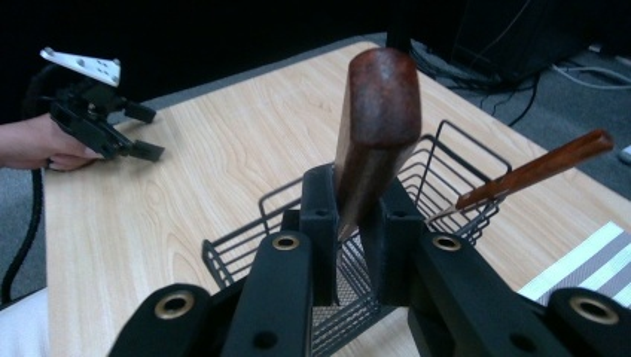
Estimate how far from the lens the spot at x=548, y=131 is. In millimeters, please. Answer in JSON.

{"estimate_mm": 1350}

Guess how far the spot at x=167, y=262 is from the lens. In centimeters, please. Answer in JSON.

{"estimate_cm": 34.7}

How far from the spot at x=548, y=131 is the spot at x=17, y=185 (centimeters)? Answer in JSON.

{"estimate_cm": 225.9}

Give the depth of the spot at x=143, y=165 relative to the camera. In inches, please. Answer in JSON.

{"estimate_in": 17.6}

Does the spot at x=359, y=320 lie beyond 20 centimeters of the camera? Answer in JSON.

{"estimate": true}

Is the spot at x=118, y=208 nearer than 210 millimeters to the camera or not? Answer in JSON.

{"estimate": false}

